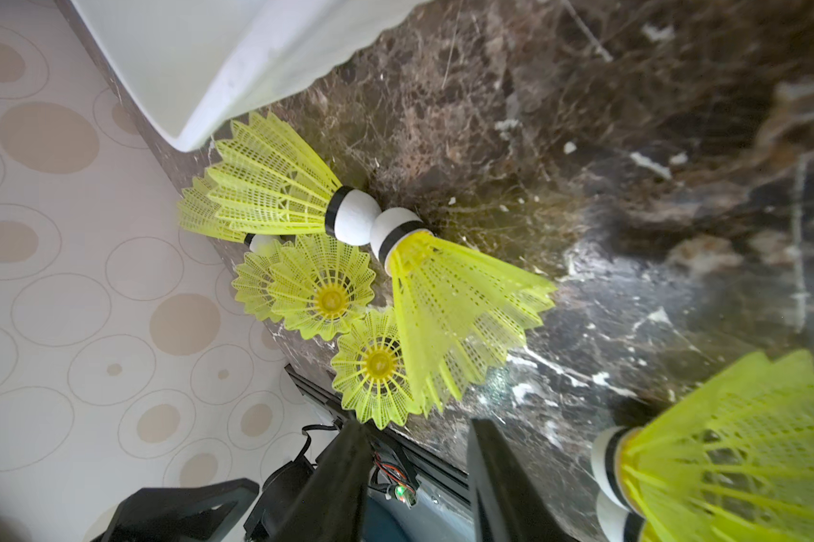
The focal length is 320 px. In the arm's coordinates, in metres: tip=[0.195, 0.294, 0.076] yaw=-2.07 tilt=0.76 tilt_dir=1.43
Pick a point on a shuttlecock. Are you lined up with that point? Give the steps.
Shuttlecock: pixel (279, 193)
Going straight down, the gripper lands at: (516, 316)
Offset right in the image: about -0.116 m
Offset up in the image: about 0.020 m
Image right, in the arm's axes = (cos(yaw), sin(yaw)) = (cos(-2.07), sin(-2.07)) = (-0.479, -0.878)
Image up, in the arm's axes = (-sin(yaw), cos(yaw)) = (0.878, -0.479)
Move = offset right * image right + offset up * image up = -0.116 * (-0.479, -0.878) + 0.020 * (0.878, -0.479) = (0.073, 0.092) m
New position = tip + move = (0.195, 0.294) + (0.073, 0.092) = (0.268, 0.386) m
Distance to move = sqrt(0.073^2 + 0.092^2) = 0.117 m
Lined up (within 0.02 m)? 0.117 >= 0.02, so no
